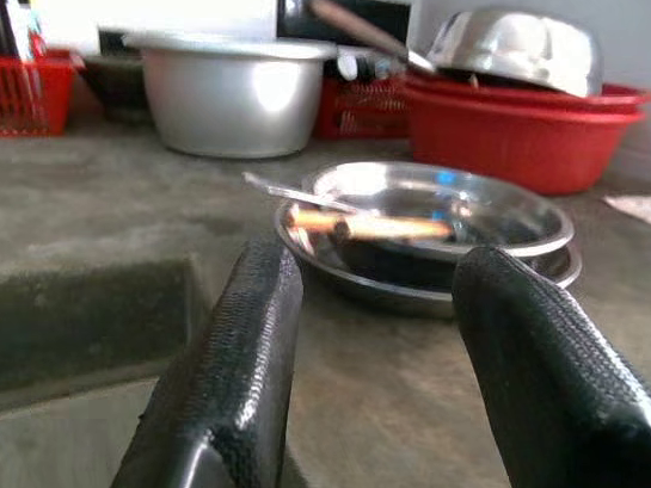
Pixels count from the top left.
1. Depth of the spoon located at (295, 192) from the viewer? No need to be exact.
28 cm
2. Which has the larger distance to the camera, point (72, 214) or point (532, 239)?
point (72, 214)
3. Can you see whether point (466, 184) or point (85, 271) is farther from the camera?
point (466, 184)
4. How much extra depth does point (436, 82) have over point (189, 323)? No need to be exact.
16 cm
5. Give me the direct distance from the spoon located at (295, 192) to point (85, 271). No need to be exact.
13 cm
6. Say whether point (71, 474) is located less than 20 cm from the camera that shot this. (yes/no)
no
